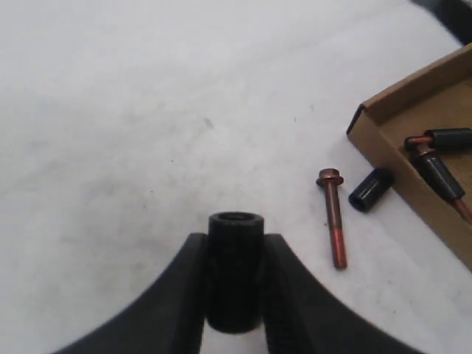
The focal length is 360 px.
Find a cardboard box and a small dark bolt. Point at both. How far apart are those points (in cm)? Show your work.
Cardboard box: pixel (433, 99), depth ≈ 33.0 cm
Small dark bolt: pixel (330, 178), depth ≈ 27.1 cm
Offset across the image ≈ 12.9 cm
Depth offset = 33.0 − 27.1 = 5.9 cm
Total distance = √(offset across the image² + depth offset²) = √(12.9² + 5.9²) = 14.2 cm
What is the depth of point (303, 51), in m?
0.354
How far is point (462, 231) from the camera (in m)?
0.246
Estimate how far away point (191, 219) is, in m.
0.268
